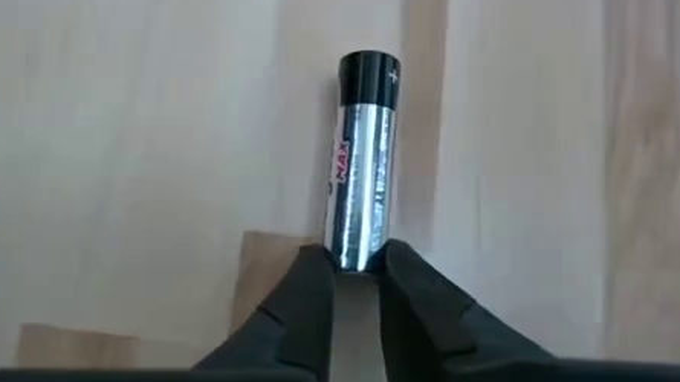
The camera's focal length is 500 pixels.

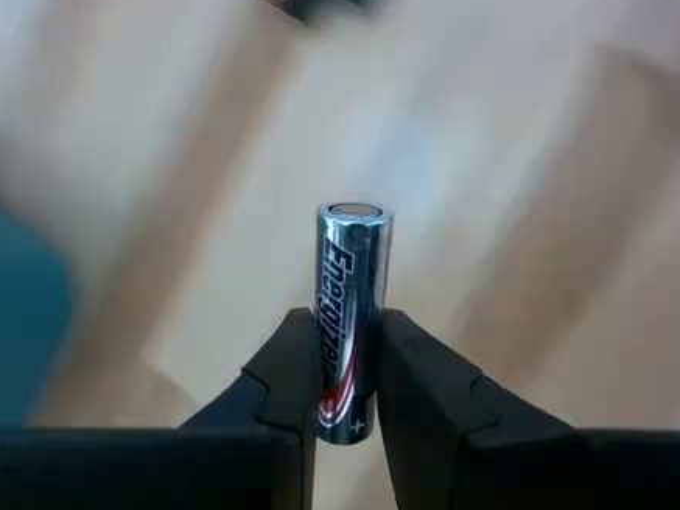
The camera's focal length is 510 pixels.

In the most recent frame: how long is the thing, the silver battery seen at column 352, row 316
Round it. 5 cm.
